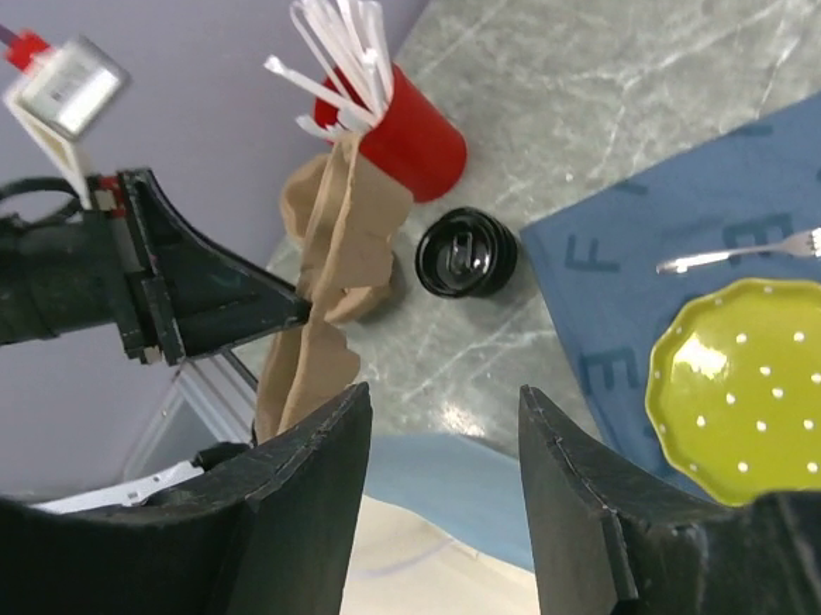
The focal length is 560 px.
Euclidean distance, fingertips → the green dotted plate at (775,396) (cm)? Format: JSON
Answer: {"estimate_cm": 41.8}
